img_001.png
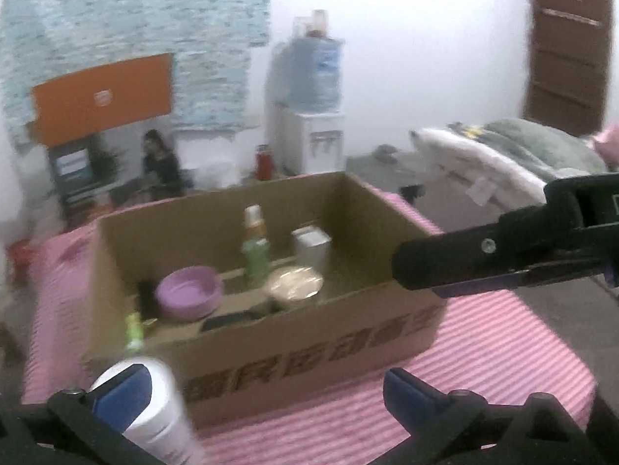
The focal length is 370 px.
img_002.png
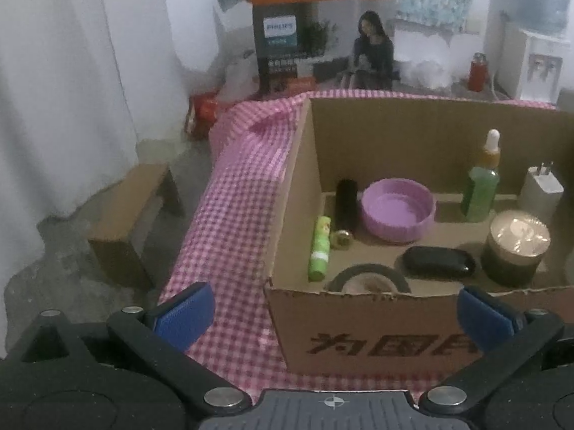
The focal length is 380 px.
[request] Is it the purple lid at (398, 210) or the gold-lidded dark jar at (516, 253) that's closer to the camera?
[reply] gold-lidded dark jar
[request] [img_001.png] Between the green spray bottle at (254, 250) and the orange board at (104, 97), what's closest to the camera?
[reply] green spray bottle
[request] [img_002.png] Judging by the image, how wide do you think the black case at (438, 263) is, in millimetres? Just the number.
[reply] 28
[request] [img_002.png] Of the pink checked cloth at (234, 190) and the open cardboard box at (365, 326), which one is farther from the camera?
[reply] pink checked cloth
